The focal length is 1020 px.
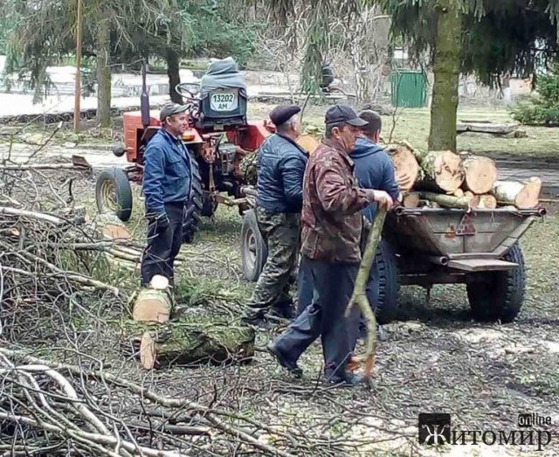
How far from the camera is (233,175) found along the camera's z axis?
11727 mm

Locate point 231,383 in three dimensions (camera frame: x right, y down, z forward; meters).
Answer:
(-0.28, 0.93, 6.12)

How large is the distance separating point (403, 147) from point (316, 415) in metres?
3.00

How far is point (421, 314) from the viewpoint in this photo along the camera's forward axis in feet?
29.0

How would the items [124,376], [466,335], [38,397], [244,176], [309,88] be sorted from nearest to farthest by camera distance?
[38,397] → [124,376] → [466,335] → [244,176] → [309,88]

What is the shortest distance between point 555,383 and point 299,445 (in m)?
2.52

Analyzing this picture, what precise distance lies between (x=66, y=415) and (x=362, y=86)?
2664cm

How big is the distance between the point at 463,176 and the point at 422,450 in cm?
317

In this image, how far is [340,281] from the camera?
642 cm

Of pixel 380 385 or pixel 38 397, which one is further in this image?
pixel 380 385

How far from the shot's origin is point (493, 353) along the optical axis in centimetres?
748

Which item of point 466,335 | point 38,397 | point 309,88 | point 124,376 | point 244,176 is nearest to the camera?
point 38,397

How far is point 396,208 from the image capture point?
7797mm

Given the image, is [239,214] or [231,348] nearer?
[231,348]

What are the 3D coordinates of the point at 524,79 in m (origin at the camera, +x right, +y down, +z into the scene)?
(4.76, -2.88, 19.86)

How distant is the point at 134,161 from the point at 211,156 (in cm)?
188

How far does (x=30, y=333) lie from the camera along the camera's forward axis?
677cm

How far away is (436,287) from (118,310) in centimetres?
369

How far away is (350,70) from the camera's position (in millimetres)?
31719

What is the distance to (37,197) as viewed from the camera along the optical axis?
26.3 feet

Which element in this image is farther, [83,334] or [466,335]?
[466,335]

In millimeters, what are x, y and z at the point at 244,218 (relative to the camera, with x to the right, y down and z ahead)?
(-354, -105, 10227)

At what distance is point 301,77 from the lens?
16.9 metres
